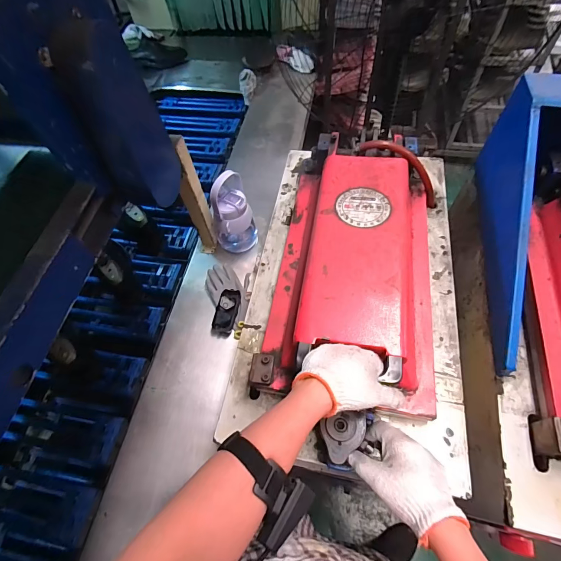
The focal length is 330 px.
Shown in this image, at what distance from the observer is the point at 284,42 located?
1.417 metres

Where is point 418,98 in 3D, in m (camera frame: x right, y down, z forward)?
(0.812, -1.069, 1.960)

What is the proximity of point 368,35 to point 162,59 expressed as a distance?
2.921 ft

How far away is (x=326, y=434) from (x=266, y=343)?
7.07 inches

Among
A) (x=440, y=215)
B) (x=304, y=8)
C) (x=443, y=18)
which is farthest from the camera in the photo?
(x=443, y=18)

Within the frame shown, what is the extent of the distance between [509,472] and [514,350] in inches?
7.12

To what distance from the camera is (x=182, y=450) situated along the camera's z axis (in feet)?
2.272

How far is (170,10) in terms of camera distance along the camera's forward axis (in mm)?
1591

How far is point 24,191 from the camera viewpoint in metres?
0.548

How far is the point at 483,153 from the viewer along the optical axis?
0.769 m

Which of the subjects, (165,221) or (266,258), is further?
(165,221)

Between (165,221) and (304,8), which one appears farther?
(304,8)

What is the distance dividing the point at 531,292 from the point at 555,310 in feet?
0.147

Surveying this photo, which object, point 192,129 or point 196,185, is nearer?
point 196,185

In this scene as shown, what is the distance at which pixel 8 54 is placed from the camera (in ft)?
1.153

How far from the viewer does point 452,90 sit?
1945 millimetres

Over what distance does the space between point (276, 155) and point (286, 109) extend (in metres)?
0.273

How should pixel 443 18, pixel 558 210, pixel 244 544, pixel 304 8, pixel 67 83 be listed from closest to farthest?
pixel 244 544 < pixel 67 83 < pixel 558 210 < pixel 304 8 < pixel 443 18

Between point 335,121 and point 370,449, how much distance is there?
1.599 meters

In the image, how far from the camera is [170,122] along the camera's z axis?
1.292m

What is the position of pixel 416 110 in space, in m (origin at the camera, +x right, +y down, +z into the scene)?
(0.827, -1.033, 2.029)

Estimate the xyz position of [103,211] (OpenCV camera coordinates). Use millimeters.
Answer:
(-288, -113, 535)

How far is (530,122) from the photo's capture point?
1.958ft
